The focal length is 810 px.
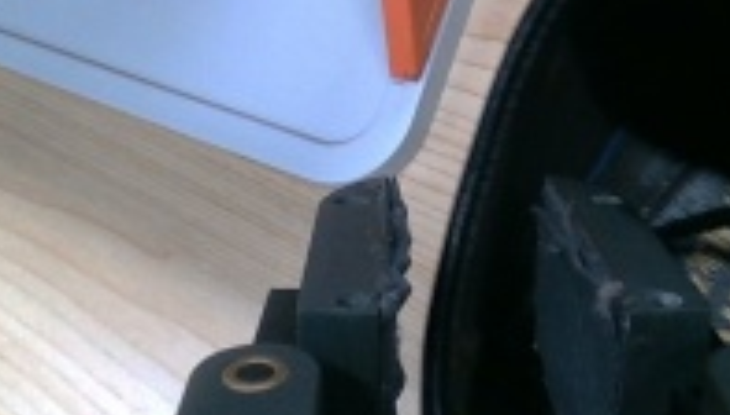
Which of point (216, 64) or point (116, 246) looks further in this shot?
point (116, 246)

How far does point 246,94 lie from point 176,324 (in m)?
0.068

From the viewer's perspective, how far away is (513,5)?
0.194 metres

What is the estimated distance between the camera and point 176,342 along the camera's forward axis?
227 millimetres

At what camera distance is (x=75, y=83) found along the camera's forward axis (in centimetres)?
23.5

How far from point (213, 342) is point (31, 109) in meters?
0.097

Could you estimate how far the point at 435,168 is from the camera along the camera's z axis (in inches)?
7.82

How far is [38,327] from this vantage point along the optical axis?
248 millimetres

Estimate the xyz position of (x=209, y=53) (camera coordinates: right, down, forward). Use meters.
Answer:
(-0.041, -0.041, 0.217)

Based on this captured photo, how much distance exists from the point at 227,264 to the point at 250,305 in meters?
0.013

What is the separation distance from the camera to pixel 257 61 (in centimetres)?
21.0

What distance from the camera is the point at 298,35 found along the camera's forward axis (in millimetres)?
205

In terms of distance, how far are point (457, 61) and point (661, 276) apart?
0.421 ft

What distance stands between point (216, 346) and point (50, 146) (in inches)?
3.35

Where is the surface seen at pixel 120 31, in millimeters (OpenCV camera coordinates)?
(-69, -50, 230)

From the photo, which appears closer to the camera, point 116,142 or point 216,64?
point 216,64

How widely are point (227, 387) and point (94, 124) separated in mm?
191

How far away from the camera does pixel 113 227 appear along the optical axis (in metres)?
0.238

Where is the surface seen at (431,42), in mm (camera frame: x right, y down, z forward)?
(16, -38, 186)

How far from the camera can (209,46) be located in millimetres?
217
